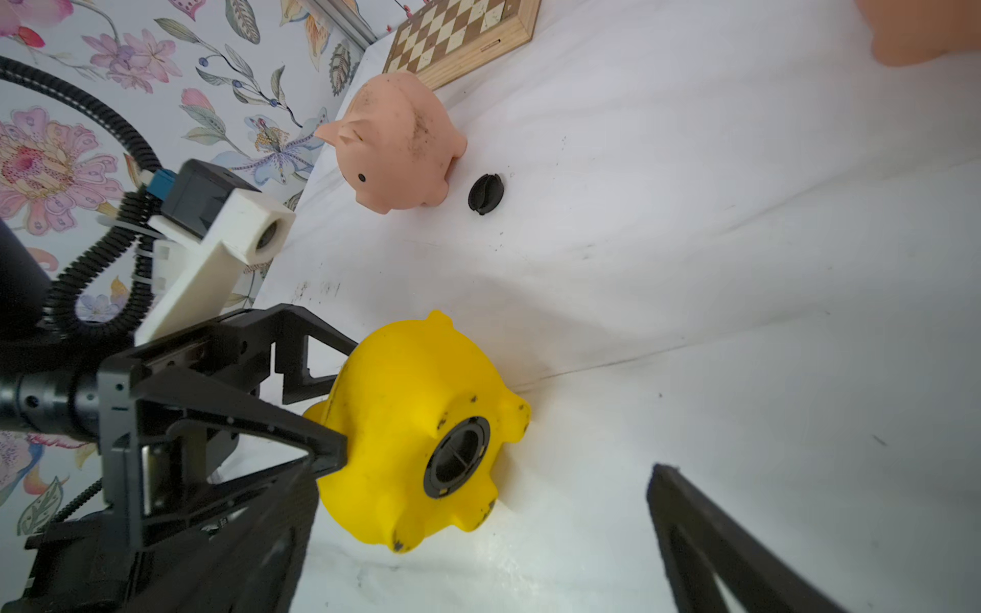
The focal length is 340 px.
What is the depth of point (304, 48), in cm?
66.2
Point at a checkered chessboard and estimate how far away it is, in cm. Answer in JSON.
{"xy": [447, 24], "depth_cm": 40.4}
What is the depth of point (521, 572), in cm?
19.1
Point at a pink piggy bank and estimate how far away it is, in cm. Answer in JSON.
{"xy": [396, 141], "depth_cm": 28.9}
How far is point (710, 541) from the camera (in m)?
0.072
